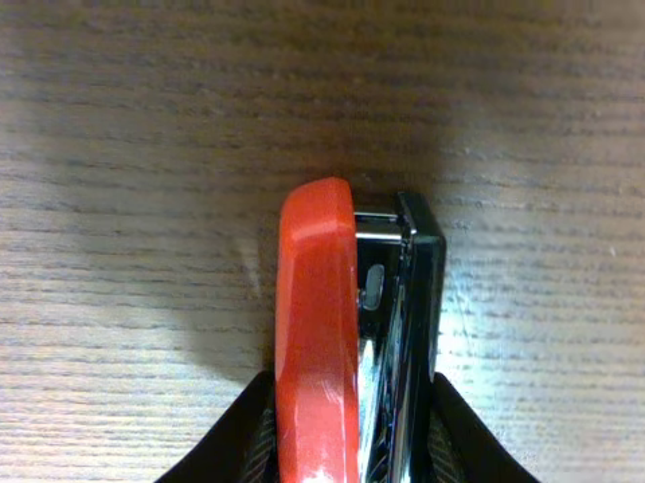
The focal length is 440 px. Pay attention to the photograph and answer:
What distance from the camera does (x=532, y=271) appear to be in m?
0.082

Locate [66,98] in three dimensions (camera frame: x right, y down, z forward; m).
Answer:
(-0.038, -0.021, 0.067)

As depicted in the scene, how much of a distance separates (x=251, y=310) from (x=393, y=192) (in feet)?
0.118

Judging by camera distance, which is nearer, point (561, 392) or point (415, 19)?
point (415, 19)

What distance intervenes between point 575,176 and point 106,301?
88 mm

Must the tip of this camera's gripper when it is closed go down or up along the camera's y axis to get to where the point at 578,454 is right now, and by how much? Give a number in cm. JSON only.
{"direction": "down", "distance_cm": 2.3}

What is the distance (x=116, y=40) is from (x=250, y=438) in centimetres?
6.2

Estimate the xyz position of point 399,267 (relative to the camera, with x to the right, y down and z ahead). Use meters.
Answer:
(0.012, 0.004, 0.068)

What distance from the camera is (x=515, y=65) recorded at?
64 millimetres

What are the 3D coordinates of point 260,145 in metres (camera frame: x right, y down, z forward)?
(-0.010, -0.015, 0.070)

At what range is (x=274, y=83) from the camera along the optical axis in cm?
6.6

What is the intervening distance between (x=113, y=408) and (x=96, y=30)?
78 mm

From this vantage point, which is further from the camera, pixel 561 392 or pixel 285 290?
pixel 561 392

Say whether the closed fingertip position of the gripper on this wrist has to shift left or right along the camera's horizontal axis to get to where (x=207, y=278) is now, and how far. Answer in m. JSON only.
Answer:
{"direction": "left", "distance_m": 0.026}

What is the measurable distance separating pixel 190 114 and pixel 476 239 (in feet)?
0.175

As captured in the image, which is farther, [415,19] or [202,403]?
[202,403]

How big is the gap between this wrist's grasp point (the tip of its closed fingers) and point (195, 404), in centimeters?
3.3

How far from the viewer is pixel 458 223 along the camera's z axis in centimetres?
7.7

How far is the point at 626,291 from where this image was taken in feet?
0.278

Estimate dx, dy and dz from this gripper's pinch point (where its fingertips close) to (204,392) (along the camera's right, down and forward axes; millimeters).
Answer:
(-30, -1, 3)

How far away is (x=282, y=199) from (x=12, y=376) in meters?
0.071

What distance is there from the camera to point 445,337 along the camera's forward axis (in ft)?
0.297

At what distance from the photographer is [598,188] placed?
0.242 ft

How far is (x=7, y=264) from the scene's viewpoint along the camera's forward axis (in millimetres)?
81

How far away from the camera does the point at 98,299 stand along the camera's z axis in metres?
0.085
